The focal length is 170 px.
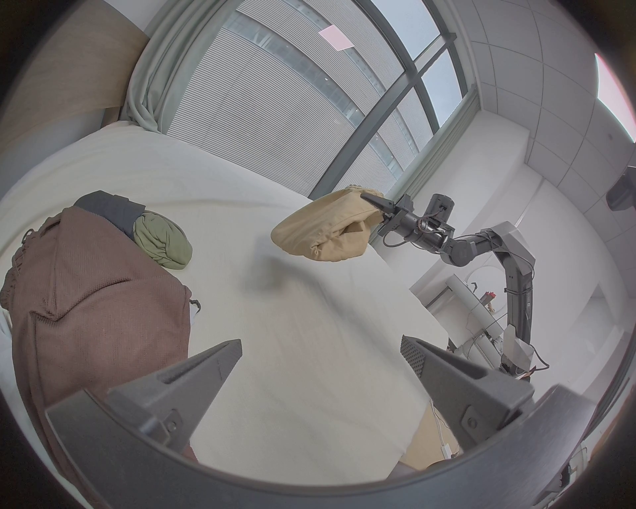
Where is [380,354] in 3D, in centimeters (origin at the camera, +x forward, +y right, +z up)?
(41.5, 17.0, -27.2)

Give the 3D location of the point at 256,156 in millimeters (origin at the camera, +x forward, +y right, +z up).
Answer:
(1112, -450, 720)

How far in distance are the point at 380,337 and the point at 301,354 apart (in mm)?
301

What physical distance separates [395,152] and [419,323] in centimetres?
165.4

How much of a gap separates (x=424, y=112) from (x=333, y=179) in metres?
1.396

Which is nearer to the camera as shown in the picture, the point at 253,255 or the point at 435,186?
the point at 253,255

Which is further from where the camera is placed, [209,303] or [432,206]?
[432,206]

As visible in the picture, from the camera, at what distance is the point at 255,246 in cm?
45.1

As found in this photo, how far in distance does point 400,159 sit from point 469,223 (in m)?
1.061

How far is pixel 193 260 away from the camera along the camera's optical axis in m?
0.291

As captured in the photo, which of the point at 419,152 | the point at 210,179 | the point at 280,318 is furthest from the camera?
the point at 419,152

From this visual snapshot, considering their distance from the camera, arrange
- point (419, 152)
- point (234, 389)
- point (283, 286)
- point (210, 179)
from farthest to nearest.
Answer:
point (419, 152) > point (210, 179) > point (283, 286) > point (234, 389)

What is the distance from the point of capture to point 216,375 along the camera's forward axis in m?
0.064

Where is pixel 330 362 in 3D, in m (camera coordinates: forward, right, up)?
(0.311, 0.024, -0.214)

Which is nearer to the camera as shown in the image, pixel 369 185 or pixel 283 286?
pixel 283 286

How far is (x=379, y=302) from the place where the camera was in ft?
2.203

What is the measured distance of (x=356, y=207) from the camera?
308 mm

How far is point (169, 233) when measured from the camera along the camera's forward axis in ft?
0.804

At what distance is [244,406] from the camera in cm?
16.8

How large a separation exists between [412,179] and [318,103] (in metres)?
1.296

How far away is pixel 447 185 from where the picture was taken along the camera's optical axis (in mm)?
1707

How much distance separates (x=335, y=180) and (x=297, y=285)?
1.289m

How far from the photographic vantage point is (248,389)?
0.625 feet
